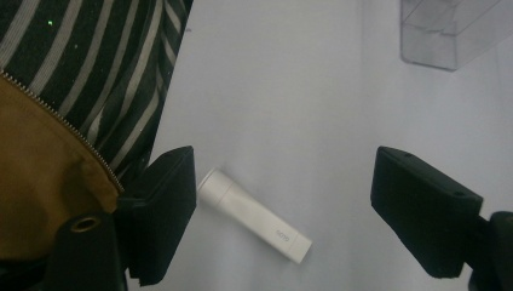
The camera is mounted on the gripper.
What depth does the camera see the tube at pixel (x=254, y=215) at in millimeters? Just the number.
182

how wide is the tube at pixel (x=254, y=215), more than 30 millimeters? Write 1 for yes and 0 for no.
0

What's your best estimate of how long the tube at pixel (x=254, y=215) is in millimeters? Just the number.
88

